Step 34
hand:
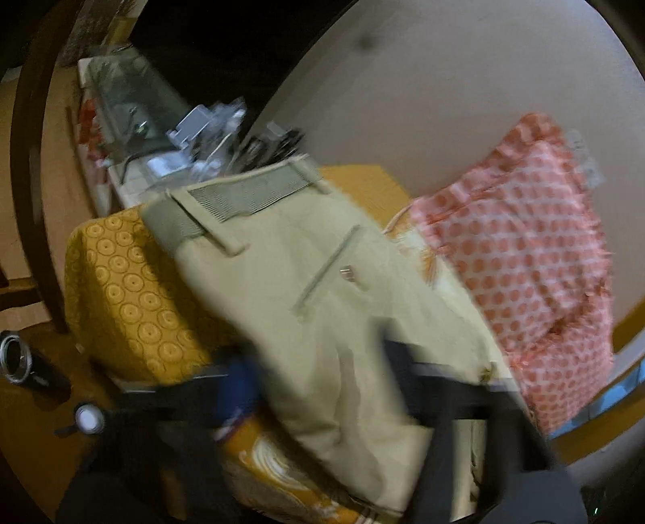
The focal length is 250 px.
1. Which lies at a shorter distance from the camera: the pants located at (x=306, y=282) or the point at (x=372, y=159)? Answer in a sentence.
From the camera's viewpoint, the closer of the pants located at (x=306, y=282) and the point at (x=372, y=159) is the pants located at (x=306, y=282).
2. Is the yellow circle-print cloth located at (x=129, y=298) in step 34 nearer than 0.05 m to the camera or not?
Nope
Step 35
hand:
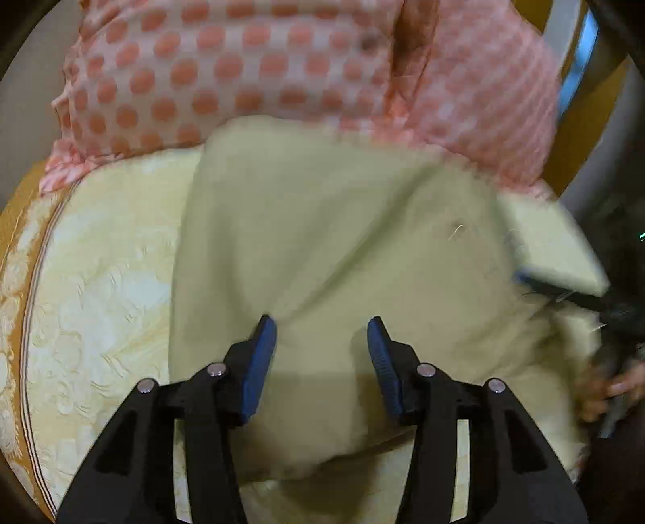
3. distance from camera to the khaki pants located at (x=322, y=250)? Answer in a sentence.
In this image, the depth of the khaki pants located at (x=322, y=250) is roughly 0.146 m.
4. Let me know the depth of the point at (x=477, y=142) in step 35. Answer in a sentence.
From the lens, the point at (x=477, y=142) in step 35 is about 0.274 m away.
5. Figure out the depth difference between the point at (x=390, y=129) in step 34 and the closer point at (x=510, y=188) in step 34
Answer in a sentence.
Relative to the camera, the point at (x=390, y=129) in step 34 is deeper than the point at (x=510, y=188) in step 34 by 0.145 m.
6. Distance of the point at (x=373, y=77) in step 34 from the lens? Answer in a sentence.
The picture puts the point at (x=373, y=77) in step 34 at a depth of 0.485 m.
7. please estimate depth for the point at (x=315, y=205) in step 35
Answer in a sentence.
The point at (x=315, y=205) in step 35 lies at roughly 0.162 m from the camera.
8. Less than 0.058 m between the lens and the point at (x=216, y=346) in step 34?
Nope
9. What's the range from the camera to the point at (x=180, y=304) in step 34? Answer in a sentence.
The estimated depth of the point at (x=180, y=304) in step 34 from the camera is 0.108 m.
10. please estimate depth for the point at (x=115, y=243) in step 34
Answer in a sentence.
The point at (x=115, y=243) in step 34 is at a depth of 0.094 m.
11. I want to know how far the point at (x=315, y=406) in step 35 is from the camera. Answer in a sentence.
The distance between the lens and the point at (x=315, y=406) in step 35 is 0.102 m.
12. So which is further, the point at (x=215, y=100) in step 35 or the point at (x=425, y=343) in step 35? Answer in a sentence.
Depth comparison of the point at (x=215, y=100) in step 35 and the point at (x=425, y=343) in step 35: the farther is the point at (x=215, y=100) in step 35.
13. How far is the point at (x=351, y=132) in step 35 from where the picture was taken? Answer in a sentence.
By my estimate, the point at (x=351, y=132) in step 35 is 0.235 m from the camera.
